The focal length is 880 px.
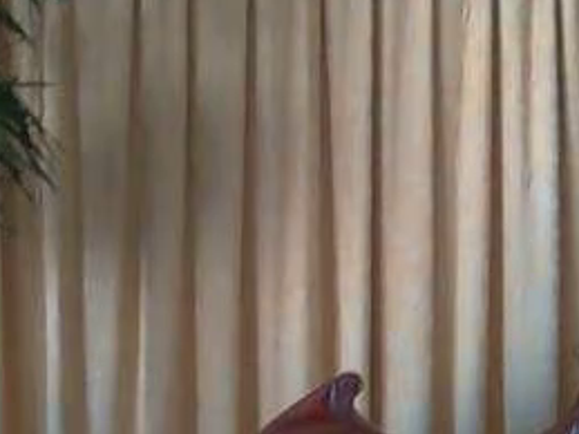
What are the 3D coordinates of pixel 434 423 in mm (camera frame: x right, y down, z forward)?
(413, 587, 2442)

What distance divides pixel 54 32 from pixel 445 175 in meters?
1.19

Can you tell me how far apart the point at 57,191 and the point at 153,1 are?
60.7cm

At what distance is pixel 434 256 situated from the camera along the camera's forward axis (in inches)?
97.79

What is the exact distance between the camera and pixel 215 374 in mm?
2518

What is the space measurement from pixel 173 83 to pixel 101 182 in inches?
13.66

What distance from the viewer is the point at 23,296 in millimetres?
2557

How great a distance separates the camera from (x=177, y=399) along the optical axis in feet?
8.31

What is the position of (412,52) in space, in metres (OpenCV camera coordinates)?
(0.350, -0.461, 2.536)

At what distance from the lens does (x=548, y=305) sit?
2426mm

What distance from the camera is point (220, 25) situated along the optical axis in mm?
2585

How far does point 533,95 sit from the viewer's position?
8.187ft

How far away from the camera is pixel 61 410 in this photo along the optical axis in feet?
8.20

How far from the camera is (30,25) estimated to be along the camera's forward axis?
8.546 feet

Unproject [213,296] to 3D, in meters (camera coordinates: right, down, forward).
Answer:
(-0.216, 0.230, 2.536)

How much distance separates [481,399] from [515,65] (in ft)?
3.12

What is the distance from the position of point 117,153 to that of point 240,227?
40.8 cm

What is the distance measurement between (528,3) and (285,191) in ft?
2.85
